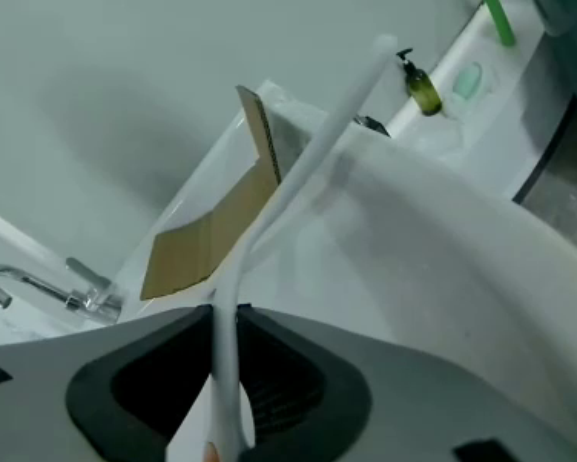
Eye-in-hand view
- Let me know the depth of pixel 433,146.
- 54.3 cm
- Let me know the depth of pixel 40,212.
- 41.0 cm
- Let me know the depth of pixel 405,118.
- 60.2 cm
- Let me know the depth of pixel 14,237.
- 40.2 cm
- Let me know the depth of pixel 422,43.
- 48.5 cm
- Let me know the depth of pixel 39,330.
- 38.5 cm
